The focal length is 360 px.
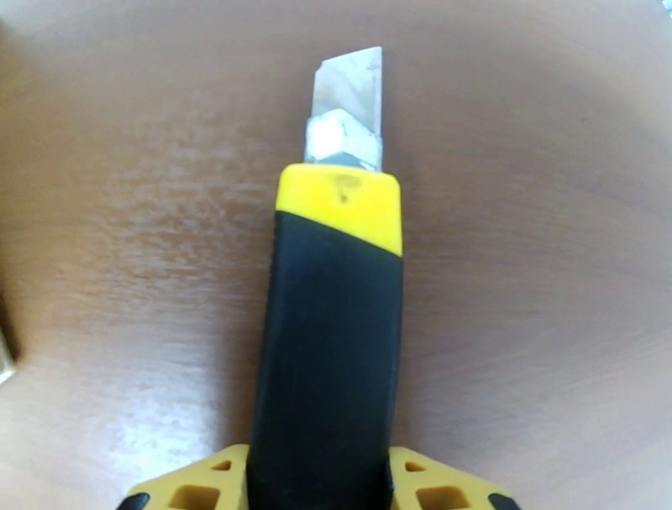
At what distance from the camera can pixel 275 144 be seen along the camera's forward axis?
0.09m

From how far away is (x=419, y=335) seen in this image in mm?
99

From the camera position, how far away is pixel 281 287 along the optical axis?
0.08 meters

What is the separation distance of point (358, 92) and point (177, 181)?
0.191 feet

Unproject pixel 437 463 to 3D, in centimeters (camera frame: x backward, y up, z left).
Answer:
(-7.6, -4.5, -2.8)

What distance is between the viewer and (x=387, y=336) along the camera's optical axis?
3.11 inches

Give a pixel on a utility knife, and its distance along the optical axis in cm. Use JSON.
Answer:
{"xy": [333, 336], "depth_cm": 7.7}

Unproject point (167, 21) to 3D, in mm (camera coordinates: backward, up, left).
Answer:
(-88, 93, 56)

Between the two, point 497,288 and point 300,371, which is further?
point 497,288

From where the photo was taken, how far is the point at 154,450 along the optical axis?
3.82 inches

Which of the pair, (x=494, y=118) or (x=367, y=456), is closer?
(x=367, y=456)

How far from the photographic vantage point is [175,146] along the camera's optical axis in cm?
9.2

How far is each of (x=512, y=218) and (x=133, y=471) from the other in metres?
0.15

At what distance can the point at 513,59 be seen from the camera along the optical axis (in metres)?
0.10

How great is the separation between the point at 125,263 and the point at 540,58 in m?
0.17

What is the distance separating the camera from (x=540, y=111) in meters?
0.10

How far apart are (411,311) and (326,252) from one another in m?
0.04
